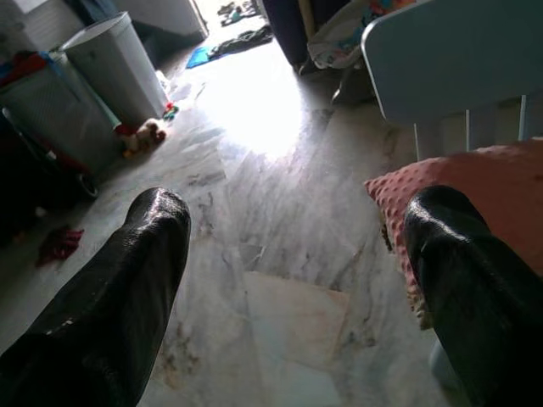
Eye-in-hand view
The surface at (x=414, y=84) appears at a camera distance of 58.9 cm.
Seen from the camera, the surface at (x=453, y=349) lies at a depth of 7.6 cm.
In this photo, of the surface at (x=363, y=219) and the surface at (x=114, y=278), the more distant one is the surface at (x=363, y=219).
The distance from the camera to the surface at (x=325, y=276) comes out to 102.1 cm.
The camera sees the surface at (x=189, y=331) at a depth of 103.9 cm.
